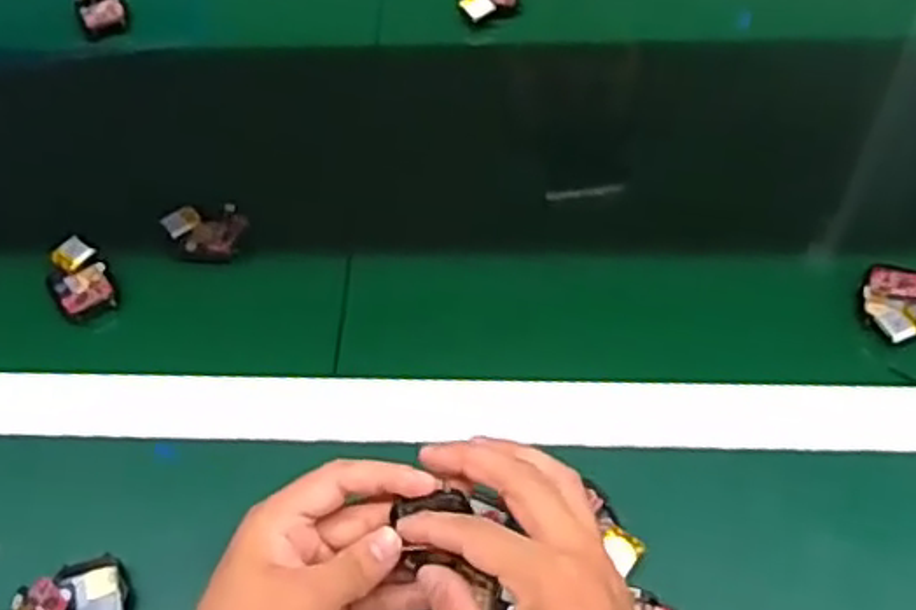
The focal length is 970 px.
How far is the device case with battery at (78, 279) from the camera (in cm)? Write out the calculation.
Edge pixels: (62, 241), (94, 316)
Real size: about 5.1 cm
Apparent size = sqrt((94 - 62)^2 + (316 - 241)^2) = 82 px
Depth = focal length * real size / apparent size = 970 * 5.1 / 82 = 60.3 cm
